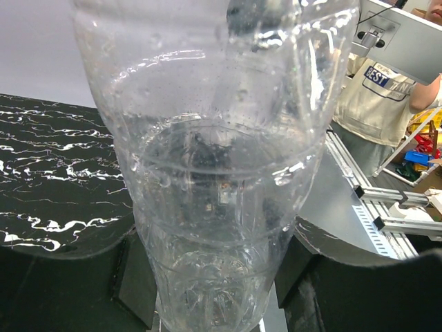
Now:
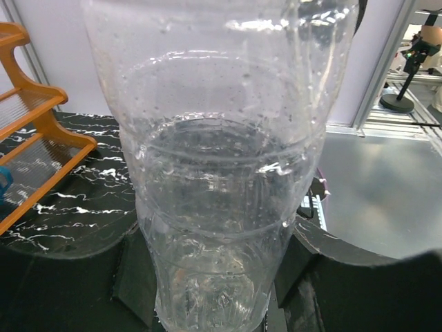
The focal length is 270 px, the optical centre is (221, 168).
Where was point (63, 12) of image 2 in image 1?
out of view
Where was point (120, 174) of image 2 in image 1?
[11, 168]
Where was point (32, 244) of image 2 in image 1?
out of view
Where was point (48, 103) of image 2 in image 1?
out of view
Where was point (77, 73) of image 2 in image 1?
out of view
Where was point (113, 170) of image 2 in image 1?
[0, 162]
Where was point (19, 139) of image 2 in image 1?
out of view
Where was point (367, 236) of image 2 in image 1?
hidden
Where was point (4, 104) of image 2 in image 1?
out of view
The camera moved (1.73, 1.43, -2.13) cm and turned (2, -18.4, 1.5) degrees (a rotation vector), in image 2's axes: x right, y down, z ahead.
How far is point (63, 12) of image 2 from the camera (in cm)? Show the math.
Same point in image 1: out of view, so can't triangulate
Depth ≈ 73.2 cm
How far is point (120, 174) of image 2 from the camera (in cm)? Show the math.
Same point in image 1: (11, 168)
Lens distortion: small
With the camera's turn undone = (11, 168) rotated by (-2, 18.4, -1.5) degrees = (126, 180)
Shift in x = 126 − 120 = 6 px, too small to triangulate
Depth ≈ 67.5 cm
